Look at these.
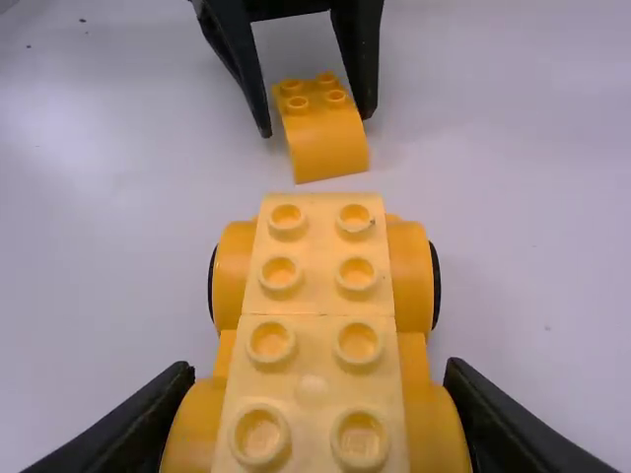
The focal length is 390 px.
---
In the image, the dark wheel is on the right.
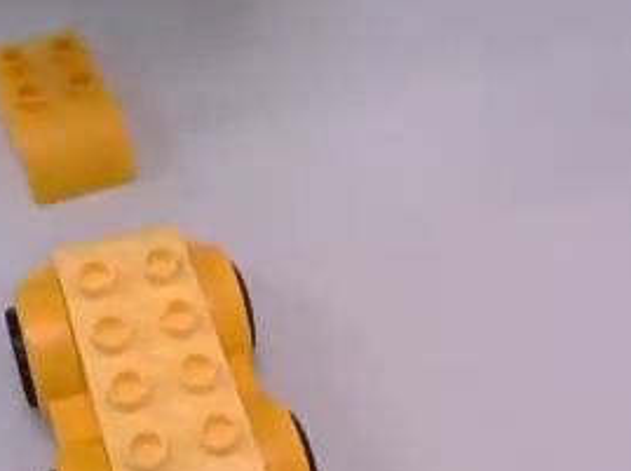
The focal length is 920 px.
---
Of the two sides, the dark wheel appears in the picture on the left.
